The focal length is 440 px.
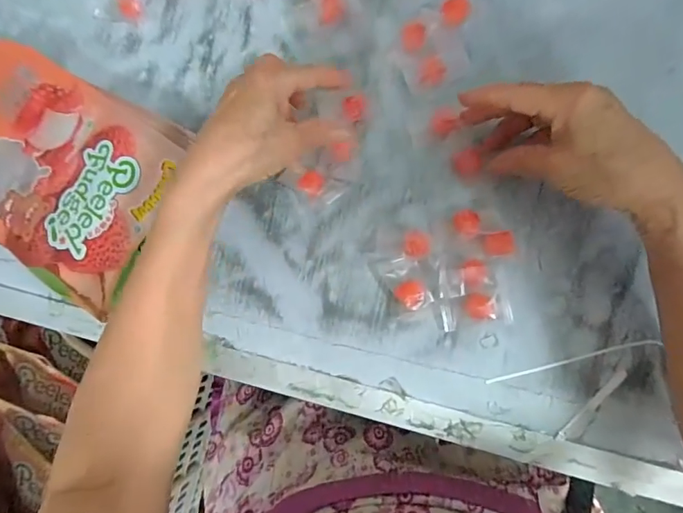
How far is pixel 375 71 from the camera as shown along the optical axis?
14.80 inches

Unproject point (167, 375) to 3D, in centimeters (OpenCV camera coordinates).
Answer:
(-11.0, 7.5, 27.8)

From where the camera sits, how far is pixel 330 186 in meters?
0.369

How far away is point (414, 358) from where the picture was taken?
0.355 meters

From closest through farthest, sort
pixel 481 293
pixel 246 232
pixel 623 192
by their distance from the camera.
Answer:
1. pixel 623 192
2. pixel 481 293
3. pixel 246 232

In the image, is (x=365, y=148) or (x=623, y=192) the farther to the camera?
(x=365, y=148)

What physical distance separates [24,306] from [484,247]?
0.403 metres

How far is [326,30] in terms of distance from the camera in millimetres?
382

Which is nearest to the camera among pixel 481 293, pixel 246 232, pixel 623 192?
pixel 623 192

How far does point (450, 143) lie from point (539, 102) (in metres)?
0.082

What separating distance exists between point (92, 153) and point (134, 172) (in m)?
0.048

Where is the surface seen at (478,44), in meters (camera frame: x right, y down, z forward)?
(0.115, -0.178, 0.370)

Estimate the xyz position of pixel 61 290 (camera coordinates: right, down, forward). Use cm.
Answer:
(-23.1, 2.8, 36.3)

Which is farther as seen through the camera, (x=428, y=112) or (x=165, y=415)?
(x=428, y=112)

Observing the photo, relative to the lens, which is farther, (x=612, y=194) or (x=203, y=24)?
(x=203, y=24)

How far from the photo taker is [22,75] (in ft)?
1.292

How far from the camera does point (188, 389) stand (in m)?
0.297

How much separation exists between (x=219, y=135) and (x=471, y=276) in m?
0.213

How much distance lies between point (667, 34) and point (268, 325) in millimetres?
404

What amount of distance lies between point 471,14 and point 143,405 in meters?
0.388

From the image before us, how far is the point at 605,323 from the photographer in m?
0.336

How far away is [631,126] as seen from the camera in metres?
0.266

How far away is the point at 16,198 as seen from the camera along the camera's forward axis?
0.394 m
